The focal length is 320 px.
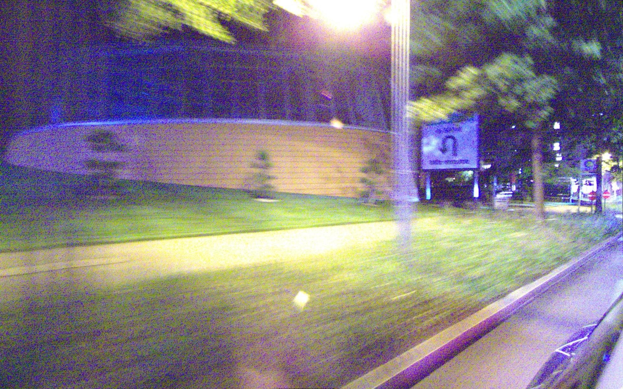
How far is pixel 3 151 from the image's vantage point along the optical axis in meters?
24.9

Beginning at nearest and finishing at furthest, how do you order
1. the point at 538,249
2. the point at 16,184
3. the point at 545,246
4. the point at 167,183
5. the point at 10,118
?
1. the point at 545,246
2. the point at 538,249
3. the point at 16,184
4. the point at 167,183
5. the point at 10,118

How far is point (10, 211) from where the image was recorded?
8.15m

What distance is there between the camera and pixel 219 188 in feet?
52.9

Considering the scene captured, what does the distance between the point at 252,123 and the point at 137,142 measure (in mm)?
6263

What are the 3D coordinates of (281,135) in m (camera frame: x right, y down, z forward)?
(-1.46, -3.03, 18.30)

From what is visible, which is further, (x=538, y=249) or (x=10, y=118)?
(x=10, y=118)

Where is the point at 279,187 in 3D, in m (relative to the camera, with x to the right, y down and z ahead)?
(-1.50, -0.19, 17.64)

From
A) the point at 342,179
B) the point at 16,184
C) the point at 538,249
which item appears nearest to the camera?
the point at 538,249

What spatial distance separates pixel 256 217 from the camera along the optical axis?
34.7ft

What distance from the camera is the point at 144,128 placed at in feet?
57.4

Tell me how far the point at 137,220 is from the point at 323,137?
12536mm

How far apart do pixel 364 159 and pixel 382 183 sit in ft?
6.22

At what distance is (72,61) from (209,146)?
50.8 feet

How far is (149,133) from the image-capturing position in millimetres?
17385

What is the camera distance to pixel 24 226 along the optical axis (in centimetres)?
702

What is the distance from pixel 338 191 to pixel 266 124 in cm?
552

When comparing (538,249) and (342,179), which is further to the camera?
(342,179)

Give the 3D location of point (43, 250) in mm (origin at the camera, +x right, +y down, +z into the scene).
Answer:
(-4774, 1037, 5833)

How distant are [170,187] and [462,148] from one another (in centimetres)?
1786

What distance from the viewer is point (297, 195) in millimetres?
15827

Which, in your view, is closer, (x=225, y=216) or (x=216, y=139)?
(x=225, y=216)

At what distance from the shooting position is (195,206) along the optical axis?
36.0ft
